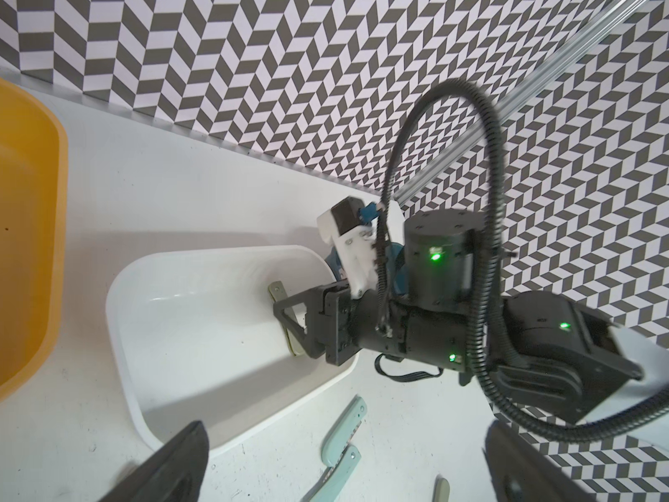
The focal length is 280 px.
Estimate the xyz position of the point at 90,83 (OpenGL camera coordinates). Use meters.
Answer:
(-0.298, 0.190, -0.358)

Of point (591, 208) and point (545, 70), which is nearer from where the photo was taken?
point (591, 208)

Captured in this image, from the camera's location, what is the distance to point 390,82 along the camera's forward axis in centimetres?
53.3

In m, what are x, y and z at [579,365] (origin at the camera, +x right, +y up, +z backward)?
(0.152, -0.067, -0.170)

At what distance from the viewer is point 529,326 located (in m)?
0.19

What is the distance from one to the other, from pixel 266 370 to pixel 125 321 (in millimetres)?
153

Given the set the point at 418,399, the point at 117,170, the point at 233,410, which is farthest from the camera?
the point at 418,399

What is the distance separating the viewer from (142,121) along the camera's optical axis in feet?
1.32

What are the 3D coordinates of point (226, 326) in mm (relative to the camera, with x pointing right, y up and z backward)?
(-125, -85, -324)

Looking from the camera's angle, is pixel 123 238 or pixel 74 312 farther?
pixel 123 238

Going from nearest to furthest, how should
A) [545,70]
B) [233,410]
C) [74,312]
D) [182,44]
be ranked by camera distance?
[74,312] < [233,410] < [182,44] < [545,70]

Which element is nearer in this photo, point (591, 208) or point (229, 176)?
point (229, 176)

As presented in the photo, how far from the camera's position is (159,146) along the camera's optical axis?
38.9cm

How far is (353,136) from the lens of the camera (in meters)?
0.61

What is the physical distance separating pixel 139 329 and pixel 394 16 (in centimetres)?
51.2

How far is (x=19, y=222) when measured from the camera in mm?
247

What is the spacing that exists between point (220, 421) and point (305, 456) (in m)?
0.11

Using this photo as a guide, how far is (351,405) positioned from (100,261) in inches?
13.40

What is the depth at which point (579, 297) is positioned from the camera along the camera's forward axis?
60.3cm

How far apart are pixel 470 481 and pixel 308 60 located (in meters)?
0.71

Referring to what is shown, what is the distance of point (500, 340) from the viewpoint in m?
0.19

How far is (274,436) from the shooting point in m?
0.30

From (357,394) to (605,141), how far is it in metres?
0.67
